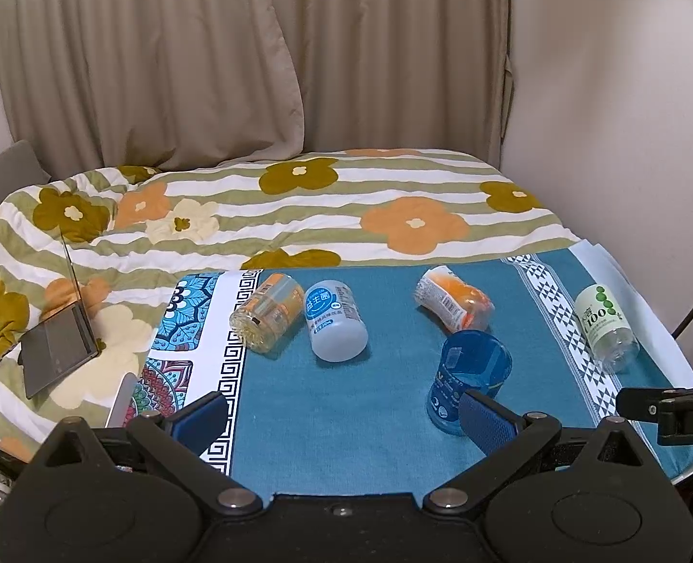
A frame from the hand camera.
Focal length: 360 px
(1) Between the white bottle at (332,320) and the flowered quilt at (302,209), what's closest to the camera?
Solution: The white bottle.
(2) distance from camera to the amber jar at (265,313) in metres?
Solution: 0.380 m.
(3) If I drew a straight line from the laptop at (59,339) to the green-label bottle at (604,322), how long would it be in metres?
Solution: 1.055 m.
